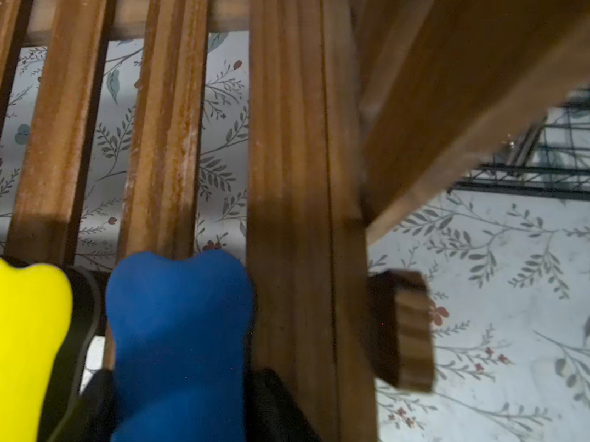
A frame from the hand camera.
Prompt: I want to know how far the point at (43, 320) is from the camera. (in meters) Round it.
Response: 0.09 m.

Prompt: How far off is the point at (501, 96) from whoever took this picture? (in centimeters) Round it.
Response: 5 cm.

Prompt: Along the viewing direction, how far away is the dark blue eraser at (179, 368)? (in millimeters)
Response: 85 mm.

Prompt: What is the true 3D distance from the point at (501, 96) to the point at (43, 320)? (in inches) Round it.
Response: 4 in.

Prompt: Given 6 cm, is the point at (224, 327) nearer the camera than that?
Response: No.

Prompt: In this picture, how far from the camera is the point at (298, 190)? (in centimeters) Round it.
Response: 12 cm.

